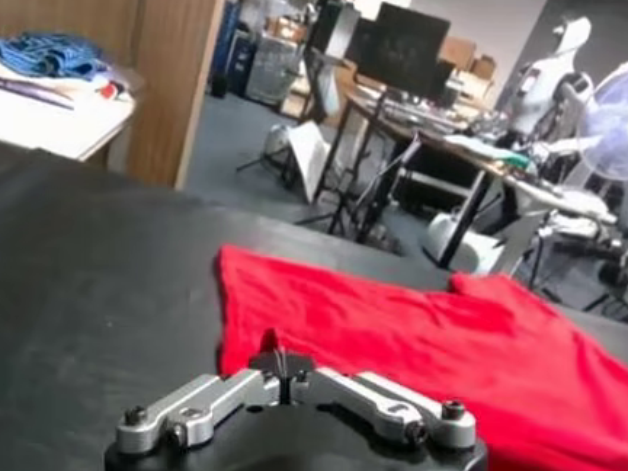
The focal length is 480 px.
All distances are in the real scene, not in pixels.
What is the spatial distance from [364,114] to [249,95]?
357.9 centimetres

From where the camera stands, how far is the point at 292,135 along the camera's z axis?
3.316 m

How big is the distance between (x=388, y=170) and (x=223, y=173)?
1383 mm

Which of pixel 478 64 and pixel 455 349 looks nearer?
pixel 455 349

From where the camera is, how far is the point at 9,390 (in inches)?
10.08

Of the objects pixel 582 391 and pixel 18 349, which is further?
pixel 582 391

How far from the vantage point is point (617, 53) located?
643.6cm

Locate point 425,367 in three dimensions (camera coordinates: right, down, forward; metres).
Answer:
(0.099, 0.118, 0.440)

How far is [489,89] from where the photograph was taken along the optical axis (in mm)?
6683

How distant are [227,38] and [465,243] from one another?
426.7cm

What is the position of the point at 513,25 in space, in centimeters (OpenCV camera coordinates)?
(252.3, -267.2, 642.7)

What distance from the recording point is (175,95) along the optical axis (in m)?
1.028

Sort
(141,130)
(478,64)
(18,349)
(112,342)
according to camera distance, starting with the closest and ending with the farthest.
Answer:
(18,349) → (112,342) → (141,130) → (478,64)

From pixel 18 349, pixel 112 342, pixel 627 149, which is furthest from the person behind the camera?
pixel 627 149

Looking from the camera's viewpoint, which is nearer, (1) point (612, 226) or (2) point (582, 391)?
(2) point (582, 391)

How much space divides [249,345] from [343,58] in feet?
9.300

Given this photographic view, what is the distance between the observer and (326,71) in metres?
3.841

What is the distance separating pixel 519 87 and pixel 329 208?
135.7cm

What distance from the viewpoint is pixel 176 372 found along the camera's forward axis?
0.321 m

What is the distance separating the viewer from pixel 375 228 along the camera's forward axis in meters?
3.205

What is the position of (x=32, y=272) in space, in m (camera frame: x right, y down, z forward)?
(-0.224, 0.029, 0.356)

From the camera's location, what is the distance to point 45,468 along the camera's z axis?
22.4cm

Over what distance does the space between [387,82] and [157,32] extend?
4.490 feet
